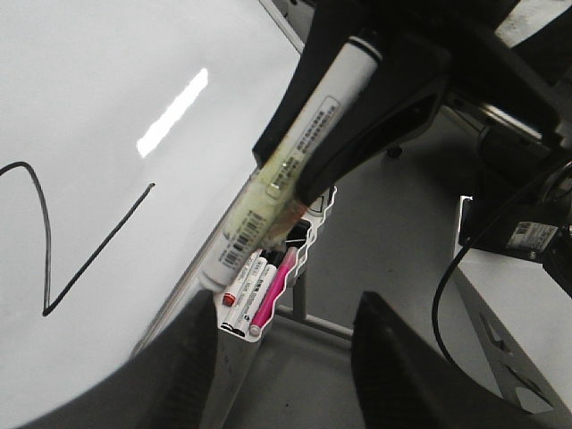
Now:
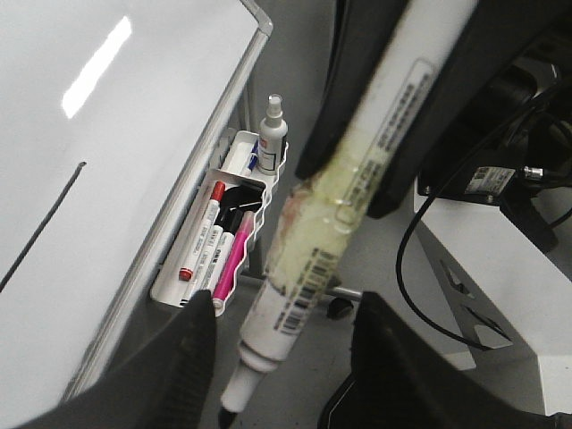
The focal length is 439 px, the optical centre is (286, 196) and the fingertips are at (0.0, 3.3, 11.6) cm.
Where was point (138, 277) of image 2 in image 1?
[185, 290]
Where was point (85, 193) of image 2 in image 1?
[152, 208]
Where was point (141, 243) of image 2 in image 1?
[192, 259]
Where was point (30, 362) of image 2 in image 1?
[88, 348]
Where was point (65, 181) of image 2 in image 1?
[136, 198]
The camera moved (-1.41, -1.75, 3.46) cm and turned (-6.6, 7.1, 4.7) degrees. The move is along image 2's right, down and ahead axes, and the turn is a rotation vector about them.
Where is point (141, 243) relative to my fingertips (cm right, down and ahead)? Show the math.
In image 1: (192, 259)
Lens distortion: small
Without the rotation = (192, 259) rotated by (6.6, -7.1, -4.7) degrees = (138, 219)
Disparity in y = 219 - 243 = -24 px
Pixels from centre = 219 - 196 = 23 px
Depth = (focal length * move down - pixels from centre * move ahead) / disparity = (439 * (-1.75) - 23 * 3.46) / (-24) = (-768.25 - 79.58) / (-24) = -847.83 / (-24) = 35.3 cm
Right of the camera = (x - centre x) * depth / focal length = (141 - 286) * 35.3 / 439 = -11.7 cm
Down from the camera = (y - centre y) * depth / focal length = (243 - 196) * 35.3 / 439 = 3.8 cm
Offset = (right, down, depth) - fingertips = (-11.7, 3.8, 35.3) - (0.0, 3.3, 11.6) = (-11.7, 0.5, 23.7) cm
Would the fingertips close on that exact spot? no
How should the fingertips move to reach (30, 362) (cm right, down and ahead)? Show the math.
In image 1: (88, 348)
Lens distortion: small
Without the rotation = (88, 348) rotated by (6.6, -7.1, -4.7) degrees = (39, 319)
Disparity in y = 319 - 362 = -43 px
Pixels from centre = 319 - 196 = 123 px
Depth = (focal length * move down - pixels from centre * move ahead) / disparity = (439 * (-1.75) - 123 * 3.46) / (-43) = (-768.25 - 425.58) / (-43) = -1193.83 / (-43) = 27.8 cm
Right of the camera ≈ -16.0 cm
Down from the camera ≈ 10.3 cm
Offset = (right, down, depth) - fingertips = (-16.0, 10.3, 27.8) - (0.0, 3.3, 11.6) = (-16.0, 7.0, 16.2) cm
Would the fingertips close on that exact spot? no
